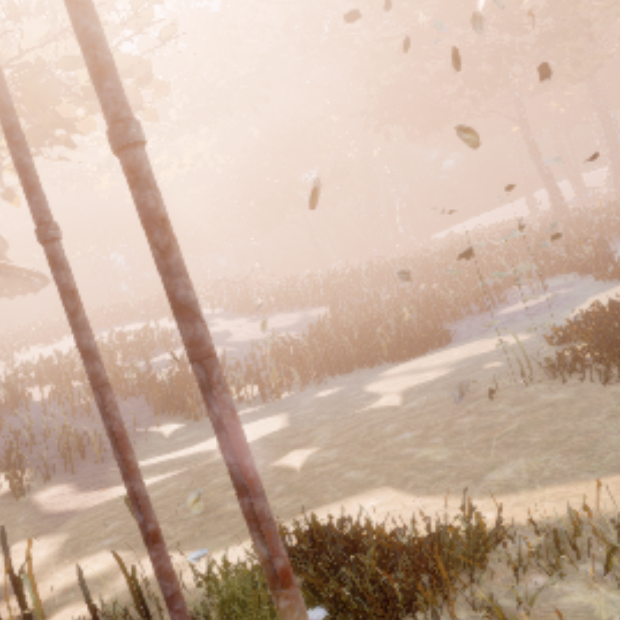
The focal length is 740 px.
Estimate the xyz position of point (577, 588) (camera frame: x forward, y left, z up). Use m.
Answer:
(5.72, -1.89, -2.04)

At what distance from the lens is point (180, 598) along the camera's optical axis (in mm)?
5851

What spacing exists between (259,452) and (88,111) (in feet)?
34.6

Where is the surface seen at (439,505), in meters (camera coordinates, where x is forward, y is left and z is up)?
(8.36, -1.34, -2.15)

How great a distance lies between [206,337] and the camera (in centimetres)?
406

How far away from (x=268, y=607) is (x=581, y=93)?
81.1 metres

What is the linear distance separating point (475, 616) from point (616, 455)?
3760 millimetres

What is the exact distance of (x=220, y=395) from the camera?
4.04 m

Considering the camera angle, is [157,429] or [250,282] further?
[250,282]

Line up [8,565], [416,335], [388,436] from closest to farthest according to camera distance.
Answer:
[8,565]
[388,436]
[416,335]

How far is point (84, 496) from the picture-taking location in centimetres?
1489

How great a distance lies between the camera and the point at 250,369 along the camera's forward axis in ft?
73.0

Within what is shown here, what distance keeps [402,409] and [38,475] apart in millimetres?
9053

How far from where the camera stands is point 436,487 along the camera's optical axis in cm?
904

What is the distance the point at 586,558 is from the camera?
6.20 m

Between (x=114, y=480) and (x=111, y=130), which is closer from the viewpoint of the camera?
(x=111, y=130)

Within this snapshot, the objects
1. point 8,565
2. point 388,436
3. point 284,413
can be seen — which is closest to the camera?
point 8,565

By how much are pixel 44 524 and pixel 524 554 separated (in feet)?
33.2

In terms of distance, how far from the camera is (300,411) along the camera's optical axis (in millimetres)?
17429

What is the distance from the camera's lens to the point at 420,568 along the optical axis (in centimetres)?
630

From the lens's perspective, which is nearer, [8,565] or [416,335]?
[8,565]

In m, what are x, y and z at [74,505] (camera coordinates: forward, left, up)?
(14.36, 4.81, -3.96)

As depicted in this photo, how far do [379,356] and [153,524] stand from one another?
53.8ft
